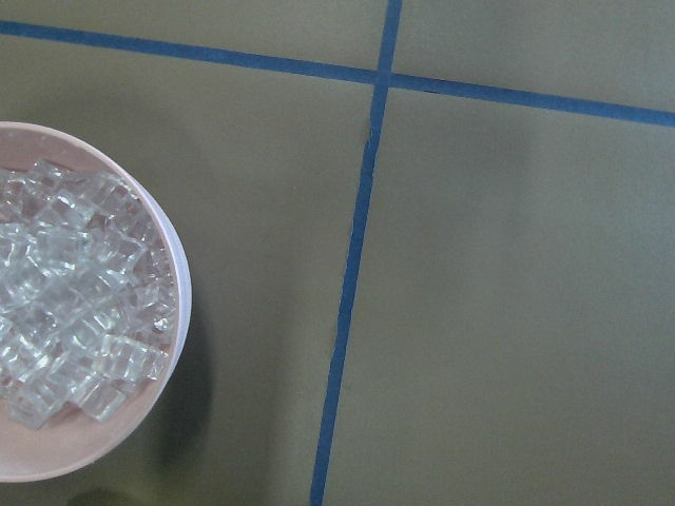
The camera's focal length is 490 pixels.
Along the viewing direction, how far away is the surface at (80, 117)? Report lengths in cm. Approximately 36.2 cm.
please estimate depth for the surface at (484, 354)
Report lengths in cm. Approximately 35.4 cm.
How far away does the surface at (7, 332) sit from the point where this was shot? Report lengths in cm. Approximately 30.4 cm.
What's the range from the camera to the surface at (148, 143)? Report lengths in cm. Approximately 36.0 cm.
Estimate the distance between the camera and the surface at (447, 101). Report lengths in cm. Approximately 35.0 cm.
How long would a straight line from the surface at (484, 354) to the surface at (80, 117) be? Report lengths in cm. Approximately 34.5 cm.
